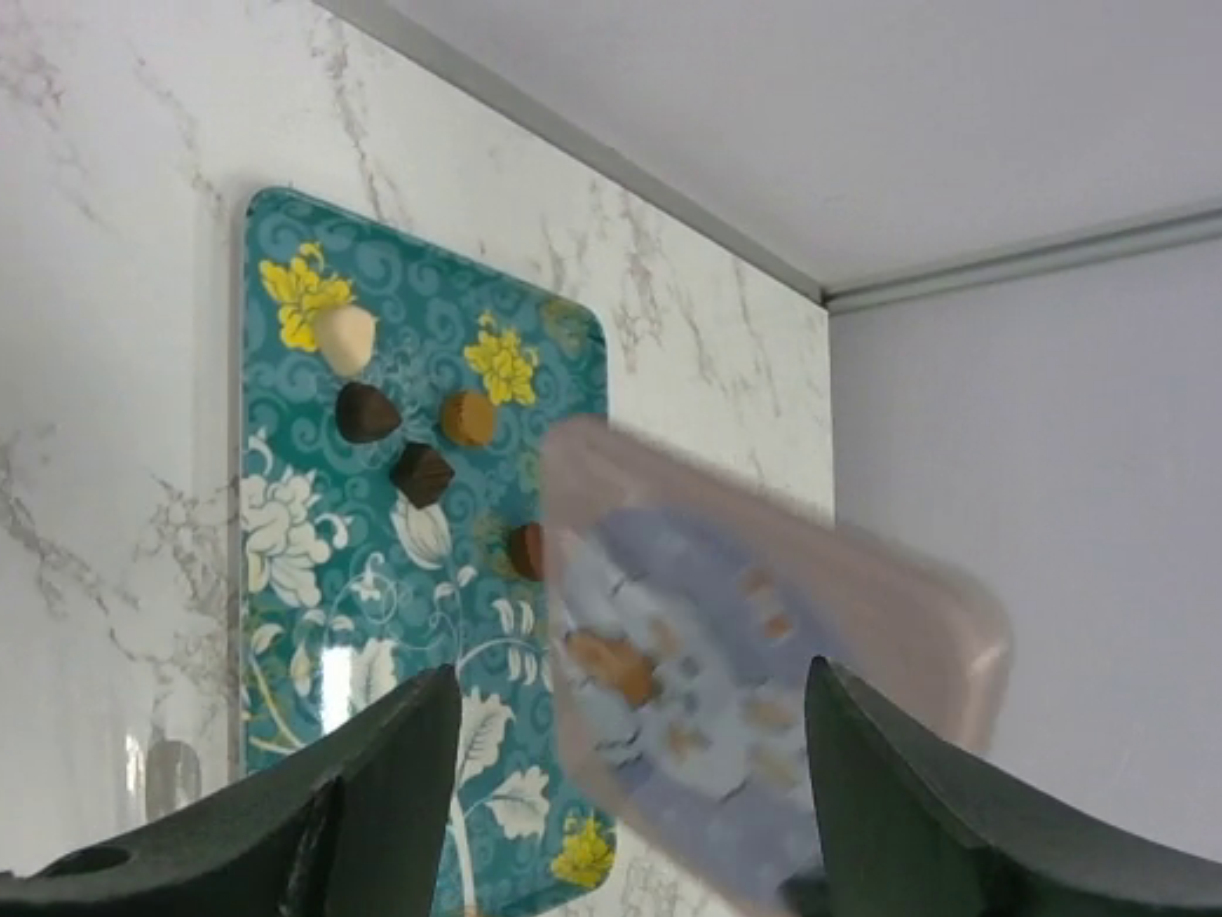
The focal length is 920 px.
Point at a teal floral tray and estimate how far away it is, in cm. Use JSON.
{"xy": [371, 587], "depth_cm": 46.6}
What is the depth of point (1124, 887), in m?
0.062
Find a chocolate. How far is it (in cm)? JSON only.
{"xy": [423, 474], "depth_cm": 47.8}
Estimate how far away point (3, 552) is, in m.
0.335
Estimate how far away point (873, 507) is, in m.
0.995
